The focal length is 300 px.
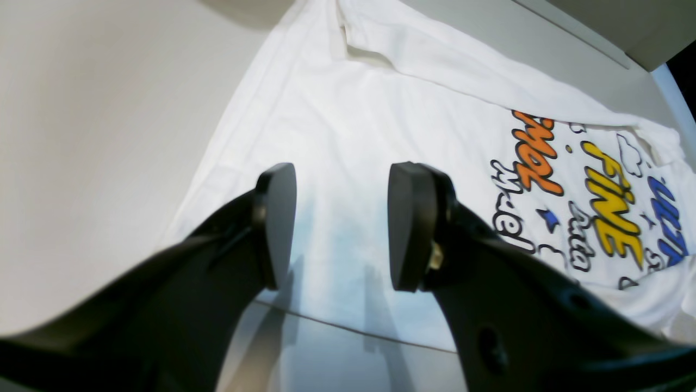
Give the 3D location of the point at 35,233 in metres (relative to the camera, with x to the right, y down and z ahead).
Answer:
(-0.147, 0.016, 0.133)

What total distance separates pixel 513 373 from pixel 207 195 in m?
0.16

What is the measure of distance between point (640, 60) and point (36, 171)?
0.77m

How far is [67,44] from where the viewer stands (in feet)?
0.56

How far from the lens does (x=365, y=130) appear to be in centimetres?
21.6

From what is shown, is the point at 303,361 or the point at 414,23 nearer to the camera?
the point at 303,361

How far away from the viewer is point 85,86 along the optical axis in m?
0.17

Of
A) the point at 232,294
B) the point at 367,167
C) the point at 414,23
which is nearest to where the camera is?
the point at 232,294

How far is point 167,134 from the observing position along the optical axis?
0.17 metres

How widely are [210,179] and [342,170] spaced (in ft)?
0.27

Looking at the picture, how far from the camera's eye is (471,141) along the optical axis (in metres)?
0.24

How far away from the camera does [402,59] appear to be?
0.26 meters

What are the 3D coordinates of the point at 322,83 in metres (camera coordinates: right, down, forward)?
(-0.024, -0.086, 0.220)

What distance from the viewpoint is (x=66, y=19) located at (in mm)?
175

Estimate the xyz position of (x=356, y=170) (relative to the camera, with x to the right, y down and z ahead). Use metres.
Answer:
(0.002, -0.020, 0.202)

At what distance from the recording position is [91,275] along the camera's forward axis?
0.14 meters

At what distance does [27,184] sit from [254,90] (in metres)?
0.13

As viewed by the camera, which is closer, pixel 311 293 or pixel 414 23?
pixel 311 293

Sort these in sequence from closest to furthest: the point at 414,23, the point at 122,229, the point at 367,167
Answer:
the point at 122,229 → the point at 367,167 → the point at 414,23

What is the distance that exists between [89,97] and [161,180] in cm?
6.3

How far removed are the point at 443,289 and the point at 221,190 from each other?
0.14 meters

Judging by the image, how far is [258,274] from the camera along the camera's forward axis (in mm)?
92

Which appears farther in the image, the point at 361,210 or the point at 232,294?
the point at 361,210
